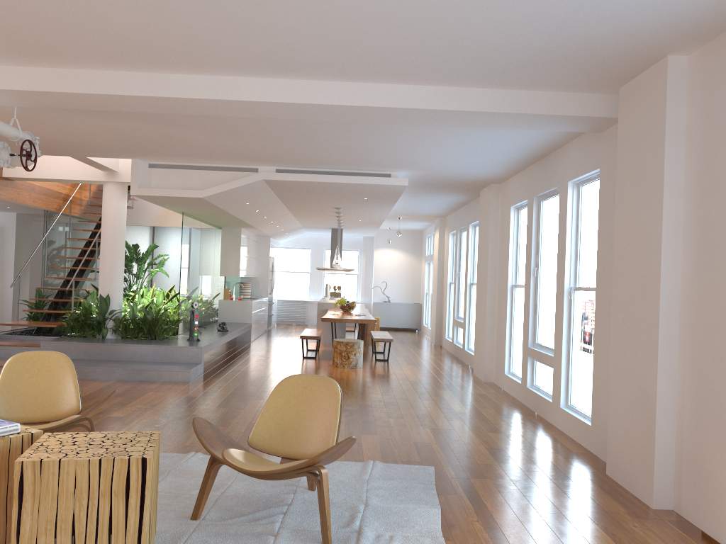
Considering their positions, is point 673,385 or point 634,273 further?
point 634,273

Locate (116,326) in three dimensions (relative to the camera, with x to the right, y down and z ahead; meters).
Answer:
(-3.45, 0.77, 8.80)

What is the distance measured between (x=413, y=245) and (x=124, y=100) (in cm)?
1287

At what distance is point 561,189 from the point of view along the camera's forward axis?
6.10m

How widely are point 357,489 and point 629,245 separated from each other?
2450 mm

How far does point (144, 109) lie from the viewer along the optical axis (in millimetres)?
5007

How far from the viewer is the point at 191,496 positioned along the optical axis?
373 centimetres

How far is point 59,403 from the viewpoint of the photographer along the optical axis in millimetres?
4357

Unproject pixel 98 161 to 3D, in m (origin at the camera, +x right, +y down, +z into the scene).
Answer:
(-3.41, -1.43, 8.11)

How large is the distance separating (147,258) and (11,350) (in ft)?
13.3

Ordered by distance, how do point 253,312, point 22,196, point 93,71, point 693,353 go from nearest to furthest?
point 693,353 < point 93,71 < point 22,196 < point 253,312

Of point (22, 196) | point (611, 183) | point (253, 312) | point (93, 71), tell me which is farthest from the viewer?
point (253, 312)

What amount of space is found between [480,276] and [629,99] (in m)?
4.82

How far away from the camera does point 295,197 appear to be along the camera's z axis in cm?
941

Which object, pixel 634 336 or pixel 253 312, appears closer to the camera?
pixel 634 336

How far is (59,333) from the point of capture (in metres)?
9.26

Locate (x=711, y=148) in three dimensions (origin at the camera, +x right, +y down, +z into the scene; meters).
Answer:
(1.99, -0.71, 3.60)

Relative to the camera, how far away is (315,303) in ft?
58.0

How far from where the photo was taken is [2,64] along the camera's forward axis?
179 inches

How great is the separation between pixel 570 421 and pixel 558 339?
2.61 ft

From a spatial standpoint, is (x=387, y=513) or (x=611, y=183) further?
(x=611, y=183)

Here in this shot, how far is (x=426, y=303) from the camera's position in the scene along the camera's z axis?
16.3 metres

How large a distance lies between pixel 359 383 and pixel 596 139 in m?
4.26
